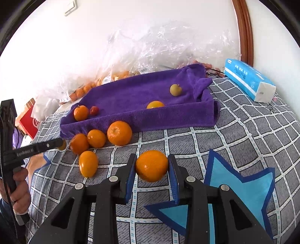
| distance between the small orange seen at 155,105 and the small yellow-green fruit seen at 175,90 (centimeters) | 8.3 |
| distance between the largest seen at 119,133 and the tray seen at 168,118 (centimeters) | 7.8 |
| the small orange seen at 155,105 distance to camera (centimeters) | 19.2 |
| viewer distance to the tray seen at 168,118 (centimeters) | 17.8 |
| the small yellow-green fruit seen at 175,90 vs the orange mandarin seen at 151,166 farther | small yellow-green fruit |
